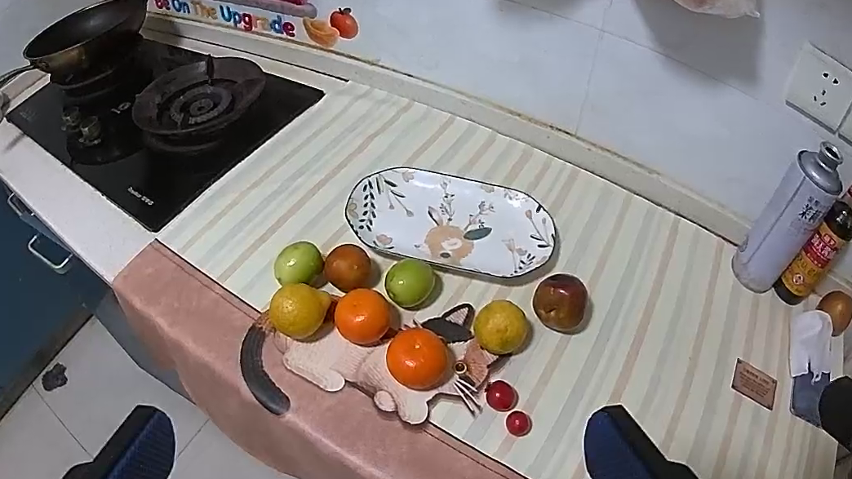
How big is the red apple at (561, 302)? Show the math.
Physical size ≈ 6.8 cm
Edges: (561, 273), (561, 332)
Size in pixels = 332 − 273 = 59 px
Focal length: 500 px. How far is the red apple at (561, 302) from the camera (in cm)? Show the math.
Depth = focal length × physical size / size in pixels = 500 × 6.8 / 59 = 57.6 cm
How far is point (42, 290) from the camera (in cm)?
128.4
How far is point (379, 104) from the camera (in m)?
0.856
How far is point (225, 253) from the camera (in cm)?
66.0
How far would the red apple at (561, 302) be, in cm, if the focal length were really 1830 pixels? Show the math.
Depth = focal length × physical size / size in pixels = 1830 × 6.8 / 59 = 210.9 cm
